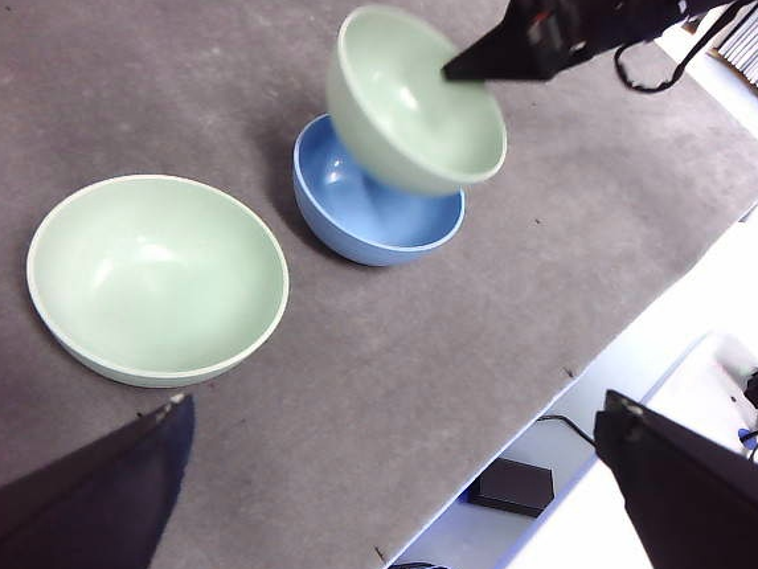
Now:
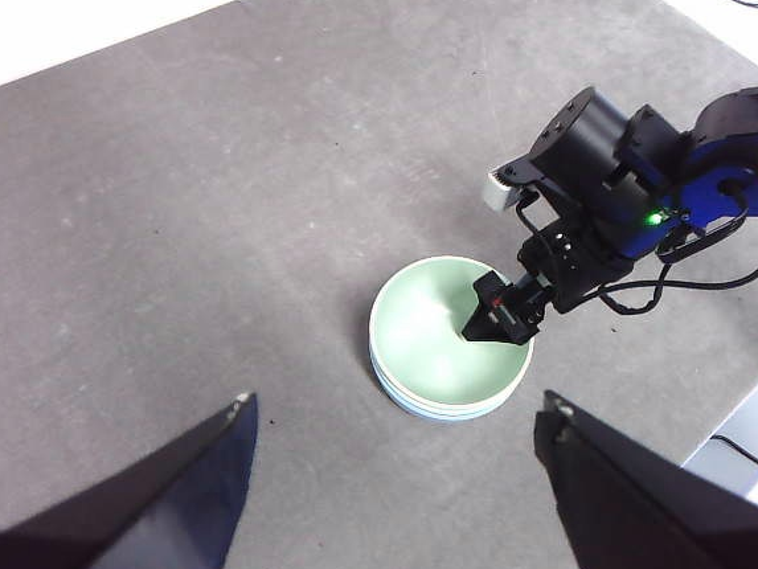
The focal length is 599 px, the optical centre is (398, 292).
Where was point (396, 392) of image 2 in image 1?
[322, 220]
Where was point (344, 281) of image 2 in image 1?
[254, 115]
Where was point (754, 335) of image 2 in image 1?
[659, 249]
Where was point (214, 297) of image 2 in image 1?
[83, 94]
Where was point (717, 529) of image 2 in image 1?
on the gripper
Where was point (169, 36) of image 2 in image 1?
out of view
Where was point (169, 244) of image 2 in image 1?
[25, 26]
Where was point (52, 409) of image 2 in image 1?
out of view
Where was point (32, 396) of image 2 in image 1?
out of view
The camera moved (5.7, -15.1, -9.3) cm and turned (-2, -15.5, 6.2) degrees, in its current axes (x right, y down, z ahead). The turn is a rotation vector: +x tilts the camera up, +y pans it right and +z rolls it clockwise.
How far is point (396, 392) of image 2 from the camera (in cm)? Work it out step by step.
In image 1: (322, 220)
Lens distortion: small
With the camera's turn undone = (322, 220) rotated by (2, 15.5, -6.2) degrees = (476, 198)
Shift in y = 198 - 392 = -194 px
Pixels from centre = 198 - 292 = -94 px
Depth = (focal length * move down - pixels from centre * move ahead) / shift = (599 * (-15.1) - (-94) * (-9.3)) / (-194) = (-9044.9 - 874.2) / (-194) = -9919.1 / (-194) = 51.1 cm
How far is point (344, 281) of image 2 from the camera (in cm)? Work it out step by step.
In image 1: (254, 115)
Lens distortion: small
With the camera's turn undone = (254, 115) rotated by (2, 15.5, -6.2) degrees = (399, 106)
Shift in y = 106 - 281 = -175 px
Pixels from centre = 106 - 292 = -186 px
Depth = (focal length * move down - pixels from centre * move ahead) / shift = (599 * (-15.1) - (-186) * (-9.3)) / (-175) = (-9044.9 - 1729.8) / (-175) = -10774.7 / (-175) = 61.6 cm
